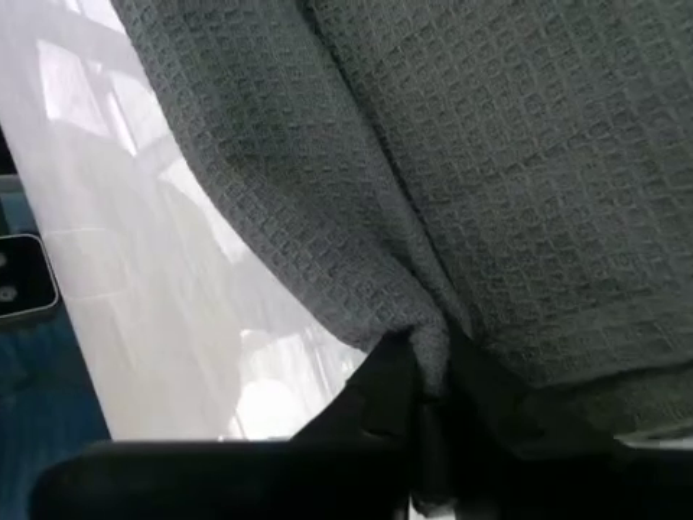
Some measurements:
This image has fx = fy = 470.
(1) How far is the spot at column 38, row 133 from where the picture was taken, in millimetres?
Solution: Looking through the camera, the spot at column 38, row 133 is about 241 mm away.
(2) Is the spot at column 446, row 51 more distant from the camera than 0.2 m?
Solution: no
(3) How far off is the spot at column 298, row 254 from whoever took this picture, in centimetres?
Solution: The estimated depth of the spot at column 298, row 254 from the camera is 10.5 cm.
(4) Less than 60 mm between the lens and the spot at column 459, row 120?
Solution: no
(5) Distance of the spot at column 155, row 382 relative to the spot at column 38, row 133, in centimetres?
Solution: distance from the spot at column 38, row 133 to the spot at column 155, row 382 is roughly 13.6 cm
